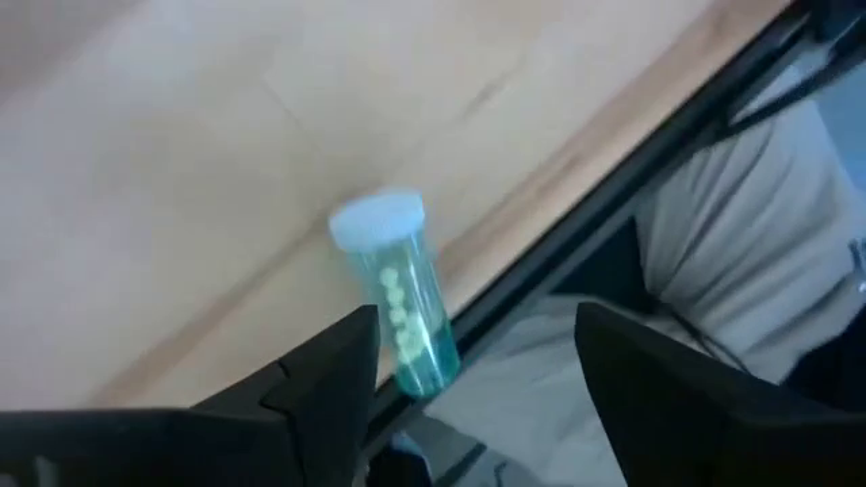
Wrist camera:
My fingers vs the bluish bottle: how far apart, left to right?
left: 0.8 inches
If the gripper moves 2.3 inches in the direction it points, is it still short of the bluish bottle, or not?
no
